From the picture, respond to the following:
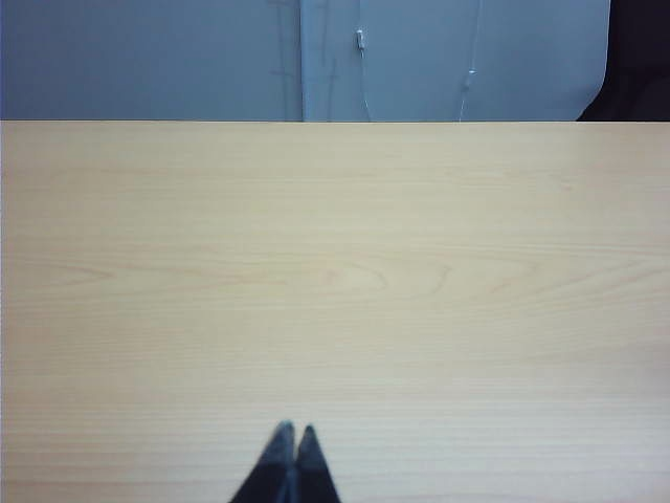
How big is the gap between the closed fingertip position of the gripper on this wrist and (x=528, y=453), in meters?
0.205

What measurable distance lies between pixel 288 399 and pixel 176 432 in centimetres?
6.3

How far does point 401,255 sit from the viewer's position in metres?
0.417

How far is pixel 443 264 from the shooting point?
1.330ft

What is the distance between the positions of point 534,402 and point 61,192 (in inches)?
19.76

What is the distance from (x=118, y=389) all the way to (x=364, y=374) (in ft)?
0.488

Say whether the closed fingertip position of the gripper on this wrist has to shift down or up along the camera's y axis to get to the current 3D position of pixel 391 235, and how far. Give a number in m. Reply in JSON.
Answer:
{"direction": "up", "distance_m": 0.054}

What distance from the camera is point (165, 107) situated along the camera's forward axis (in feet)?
4.690

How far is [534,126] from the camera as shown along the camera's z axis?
2.364ft

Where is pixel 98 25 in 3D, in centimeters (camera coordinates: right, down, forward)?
(-66.2, -61.4, 129.0)

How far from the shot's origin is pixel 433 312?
35.0cm

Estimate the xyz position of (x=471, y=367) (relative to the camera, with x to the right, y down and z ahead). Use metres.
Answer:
(0.082, 0.074, 0.306)

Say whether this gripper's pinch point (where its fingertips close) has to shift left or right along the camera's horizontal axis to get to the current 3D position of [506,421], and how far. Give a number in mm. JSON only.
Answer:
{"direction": "right", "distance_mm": 101}

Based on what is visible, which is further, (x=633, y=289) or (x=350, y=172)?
(x=350, y=172)

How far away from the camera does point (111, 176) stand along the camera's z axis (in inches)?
21.62

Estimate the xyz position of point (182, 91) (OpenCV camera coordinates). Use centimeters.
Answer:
(-47.9, -47.9, 142.0)

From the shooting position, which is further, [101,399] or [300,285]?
[300,285]

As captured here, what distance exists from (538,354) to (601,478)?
8.7 centimetres

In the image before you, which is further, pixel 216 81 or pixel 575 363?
pixel 216 81

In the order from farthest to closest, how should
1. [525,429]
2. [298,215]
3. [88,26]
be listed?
[88,26], [298,215], [525,429]

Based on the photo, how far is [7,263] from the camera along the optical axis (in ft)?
1.309

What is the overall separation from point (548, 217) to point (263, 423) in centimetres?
35.2

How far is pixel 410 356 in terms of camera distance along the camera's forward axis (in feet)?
1.025

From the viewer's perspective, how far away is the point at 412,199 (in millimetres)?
509

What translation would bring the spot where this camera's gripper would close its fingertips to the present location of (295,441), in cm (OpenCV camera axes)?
(-1.7, 6.4, 16.3)

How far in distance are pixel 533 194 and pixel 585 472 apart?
0.340m

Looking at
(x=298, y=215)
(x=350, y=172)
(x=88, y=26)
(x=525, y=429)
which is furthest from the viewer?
(x=88, y=26)
